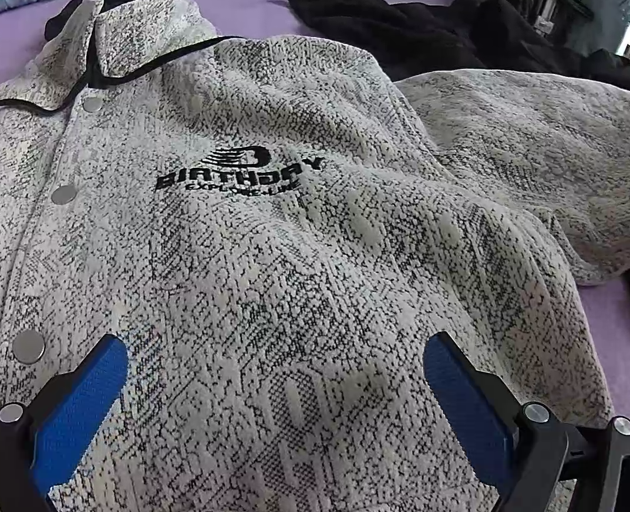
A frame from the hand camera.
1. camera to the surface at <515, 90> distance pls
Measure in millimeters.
Around 265 mm.
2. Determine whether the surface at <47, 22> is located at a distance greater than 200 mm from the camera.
Yes.
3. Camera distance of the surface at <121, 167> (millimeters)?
Around 198 mm.
